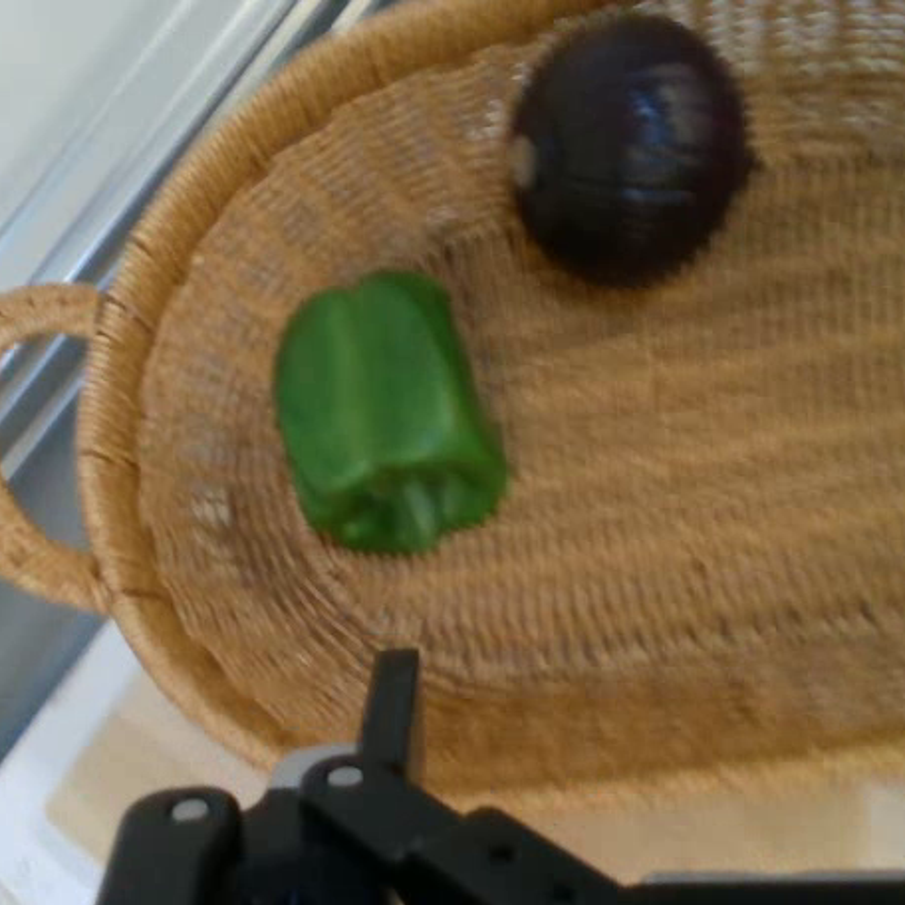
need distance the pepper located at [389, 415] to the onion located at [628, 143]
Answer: 0.105 m
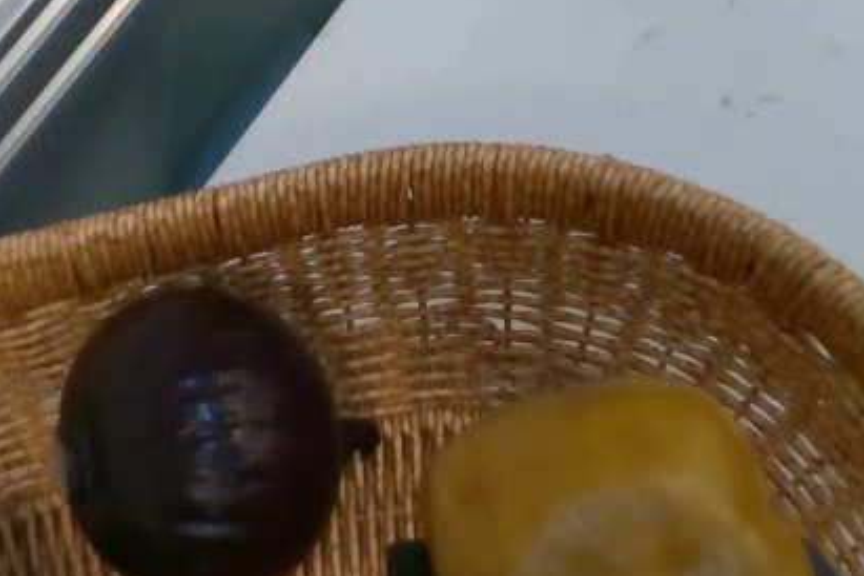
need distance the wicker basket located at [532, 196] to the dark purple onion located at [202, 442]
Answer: 0.105 m
